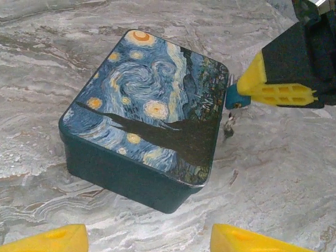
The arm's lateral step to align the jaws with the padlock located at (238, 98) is 8.8cm to the right.
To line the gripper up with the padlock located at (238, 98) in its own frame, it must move 1.3cm up.
